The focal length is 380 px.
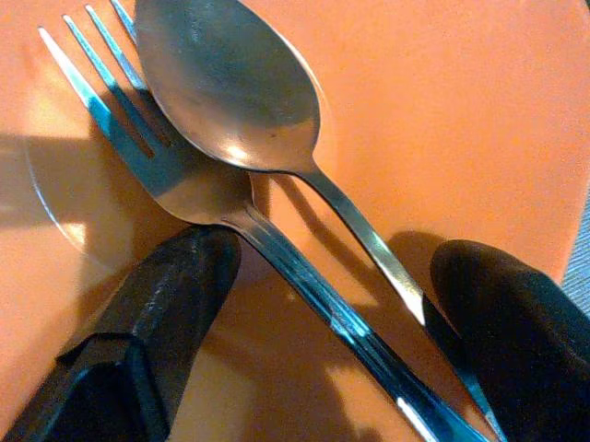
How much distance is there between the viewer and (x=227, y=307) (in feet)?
0.324

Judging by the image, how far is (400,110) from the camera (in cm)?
12.2

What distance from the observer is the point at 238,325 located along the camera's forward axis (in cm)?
9.7

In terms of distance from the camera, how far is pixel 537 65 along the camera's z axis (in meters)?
0.118

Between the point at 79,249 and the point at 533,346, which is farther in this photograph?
the point at 79,249

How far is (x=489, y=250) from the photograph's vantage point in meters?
0.089

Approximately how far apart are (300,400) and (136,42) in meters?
0.098

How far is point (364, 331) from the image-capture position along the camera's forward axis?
9.3 cm

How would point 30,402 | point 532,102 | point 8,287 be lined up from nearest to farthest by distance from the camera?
1. point 30,402
2. point 8,287
3. point 532,102

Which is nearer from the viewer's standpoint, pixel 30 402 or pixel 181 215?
pixel 30 402

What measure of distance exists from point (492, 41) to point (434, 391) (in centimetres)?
11.0

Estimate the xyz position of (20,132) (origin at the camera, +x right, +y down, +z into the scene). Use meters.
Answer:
(-0.073, -0.023, 0.098)

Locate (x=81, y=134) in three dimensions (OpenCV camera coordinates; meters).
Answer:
(-0.061, -0.024, 0.103)

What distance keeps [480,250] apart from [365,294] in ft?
0.102

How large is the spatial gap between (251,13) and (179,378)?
9.7 centimetres

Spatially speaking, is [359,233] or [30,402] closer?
[30,402]

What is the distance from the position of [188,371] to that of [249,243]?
0.111 ft

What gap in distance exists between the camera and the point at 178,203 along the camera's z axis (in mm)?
100

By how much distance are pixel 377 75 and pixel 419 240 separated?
0.059 m

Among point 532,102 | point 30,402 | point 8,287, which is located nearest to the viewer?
point 30,402

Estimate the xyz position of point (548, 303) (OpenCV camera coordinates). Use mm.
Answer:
(45, 15, 66)

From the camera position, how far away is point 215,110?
100 mm

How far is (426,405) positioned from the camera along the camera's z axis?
0.085 metres
